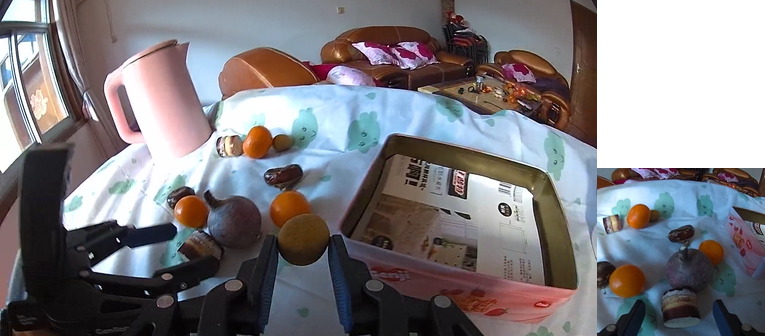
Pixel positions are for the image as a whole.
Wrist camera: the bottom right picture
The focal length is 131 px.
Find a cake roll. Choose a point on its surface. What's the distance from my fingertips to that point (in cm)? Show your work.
Where the fingertips would meet: pixel (678, 303), depth ≈ 13.1 cm
Cake roll: pixel (681, 308), depth ≈ 10.3 cm
Forward = object depth − fingertip depth = 10.3 − 13.1 = -2.8 cm
Right of the fingertips ≈ 0.2 cm
Down from the fingertips ≈ -0.2 cm
Straight-line distance = √(forward² + right² + down²) = √((-2.8)² + 0.2² + (-0.2)²) = 2.8 cm
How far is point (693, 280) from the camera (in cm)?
11.8
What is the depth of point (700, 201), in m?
0.27
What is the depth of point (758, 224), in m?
0.26
